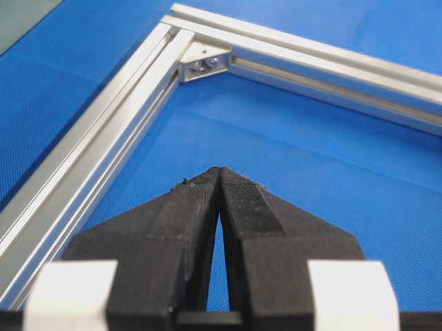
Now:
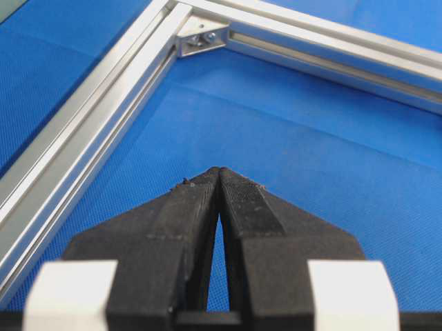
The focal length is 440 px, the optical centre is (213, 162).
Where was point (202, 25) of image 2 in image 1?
[204, 51]
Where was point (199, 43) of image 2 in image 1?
[201, 68]
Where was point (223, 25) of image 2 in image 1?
[225, 51]
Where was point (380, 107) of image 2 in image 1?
[380, 130]
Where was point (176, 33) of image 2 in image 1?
[179, 59]
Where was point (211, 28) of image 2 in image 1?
[213, 54]
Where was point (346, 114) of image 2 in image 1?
[347, 136]
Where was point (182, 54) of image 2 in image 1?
[185, 79]
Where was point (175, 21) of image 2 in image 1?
[178, 47]
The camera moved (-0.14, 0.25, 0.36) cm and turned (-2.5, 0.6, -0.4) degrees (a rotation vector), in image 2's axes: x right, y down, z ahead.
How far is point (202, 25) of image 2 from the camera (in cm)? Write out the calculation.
Match in image 1: (204, 51)
Lens distortion: small
Without the rotation = (204, 51) rotated by (2.5, -0.6, 0.4) degrees = (200, 30)
Shift in y = 30 - 25 = 5 px, too small to triangulate
Depth ~ 31.0 cm
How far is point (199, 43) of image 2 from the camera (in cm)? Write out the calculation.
Match in image 1: (201, 68)
Lens distortion: small
Without the rotation = (201, 68) rotated by (2.5, -0.6, 0.4) degrees = (197, 48)
Shift in y = 48 - 43 = 5 px, too small to triangulate
Depth ~ 31.3 cm
